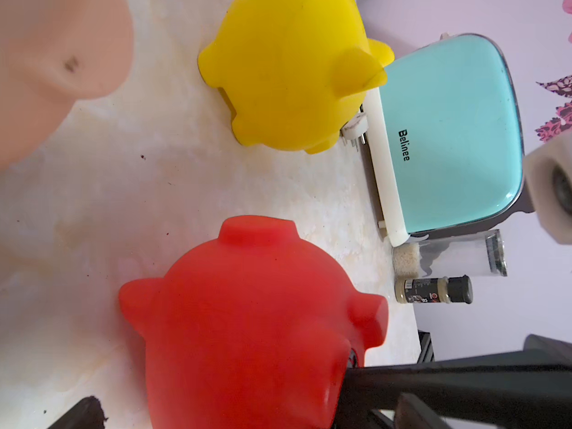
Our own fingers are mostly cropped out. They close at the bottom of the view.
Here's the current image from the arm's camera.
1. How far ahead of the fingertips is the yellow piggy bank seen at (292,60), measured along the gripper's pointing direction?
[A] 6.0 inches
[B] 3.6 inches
[A]
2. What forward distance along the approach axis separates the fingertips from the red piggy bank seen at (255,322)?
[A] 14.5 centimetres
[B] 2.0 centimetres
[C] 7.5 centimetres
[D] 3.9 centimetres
[B]
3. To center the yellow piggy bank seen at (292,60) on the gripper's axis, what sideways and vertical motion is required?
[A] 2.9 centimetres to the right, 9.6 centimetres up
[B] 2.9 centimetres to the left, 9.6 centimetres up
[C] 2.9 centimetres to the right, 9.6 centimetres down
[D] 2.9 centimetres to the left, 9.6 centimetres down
[A]
